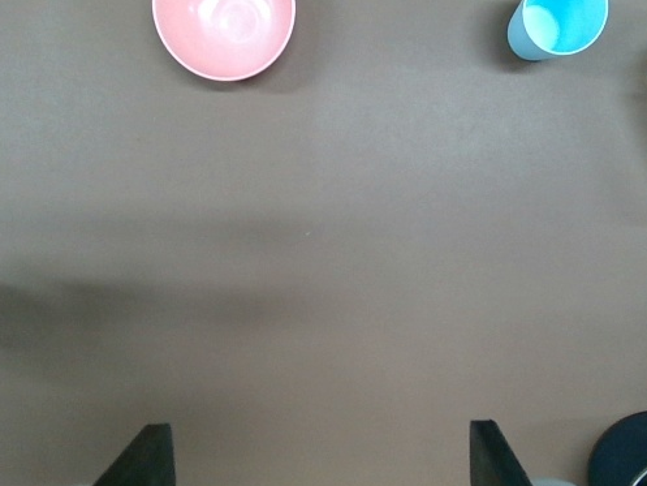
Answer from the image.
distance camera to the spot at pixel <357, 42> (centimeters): 53.1
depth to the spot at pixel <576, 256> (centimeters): 55.2
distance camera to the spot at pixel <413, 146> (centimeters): 54.4
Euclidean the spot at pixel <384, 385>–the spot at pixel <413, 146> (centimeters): 27.8
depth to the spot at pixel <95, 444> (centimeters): 62.7
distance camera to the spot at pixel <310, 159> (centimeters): 55.4
